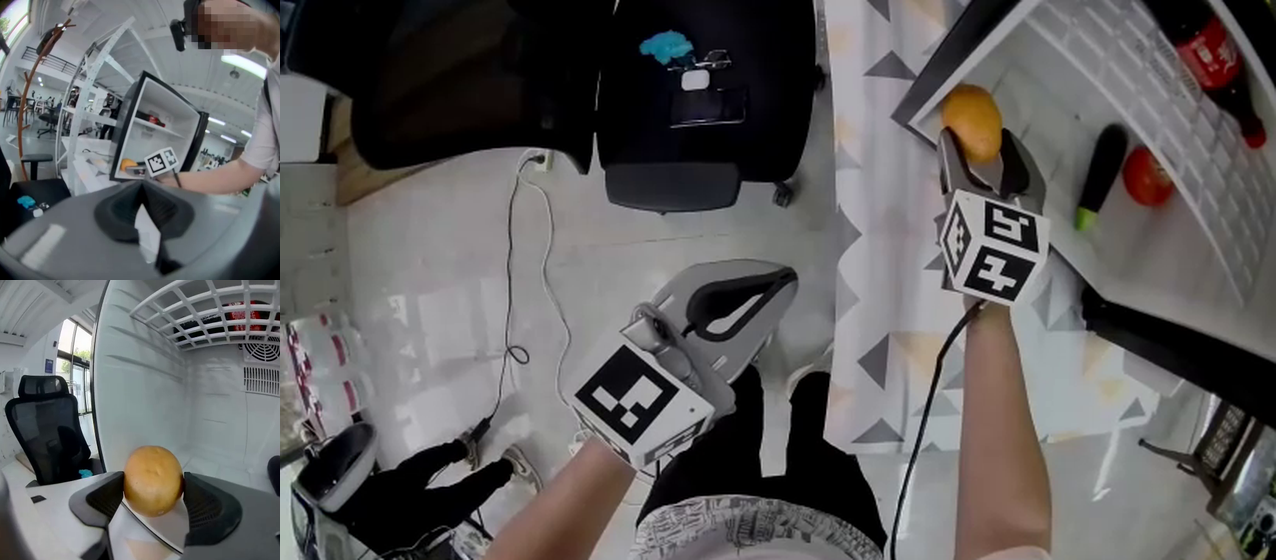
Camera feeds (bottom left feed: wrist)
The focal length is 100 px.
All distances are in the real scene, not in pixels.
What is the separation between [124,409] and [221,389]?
193 mm

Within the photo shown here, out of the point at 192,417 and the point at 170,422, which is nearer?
the point at 170,422

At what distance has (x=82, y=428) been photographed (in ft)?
10.823

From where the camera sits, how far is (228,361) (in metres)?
0.133

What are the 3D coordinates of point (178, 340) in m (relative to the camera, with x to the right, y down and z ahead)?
(0.076, -0.169, 0.163)

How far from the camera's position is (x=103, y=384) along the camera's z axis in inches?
4.10

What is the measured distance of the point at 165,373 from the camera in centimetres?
16.1

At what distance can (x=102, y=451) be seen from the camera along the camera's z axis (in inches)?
4.68

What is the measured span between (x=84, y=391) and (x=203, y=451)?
5.048 meters

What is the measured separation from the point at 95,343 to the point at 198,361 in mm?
209

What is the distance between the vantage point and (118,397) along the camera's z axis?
0.117m

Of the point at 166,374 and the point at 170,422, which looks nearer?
the point at 166,374

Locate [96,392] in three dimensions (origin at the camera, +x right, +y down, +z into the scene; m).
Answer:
(-0.048, -0.031, 0.102)

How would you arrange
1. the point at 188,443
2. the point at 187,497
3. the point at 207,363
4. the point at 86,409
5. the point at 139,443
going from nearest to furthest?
the point at 187,497, the point at 139,443, the point at 207,363, the point at 188,443, the point at 86,409

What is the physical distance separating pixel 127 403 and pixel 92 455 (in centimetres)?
90.8

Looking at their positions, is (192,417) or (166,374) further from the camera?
(192,417)

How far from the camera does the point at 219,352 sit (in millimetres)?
143

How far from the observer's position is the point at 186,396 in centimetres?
20.9

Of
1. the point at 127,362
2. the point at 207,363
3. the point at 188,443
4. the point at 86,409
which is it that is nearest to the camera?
the point at 127,362

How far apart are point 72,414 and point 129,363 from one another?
30.76 inches

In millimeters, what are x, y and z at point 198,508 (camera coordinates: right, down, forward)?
(52, 84, 60)

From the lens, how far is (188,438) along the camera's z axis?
0.221m

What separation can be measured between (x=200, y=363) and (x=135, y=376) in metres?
0.167
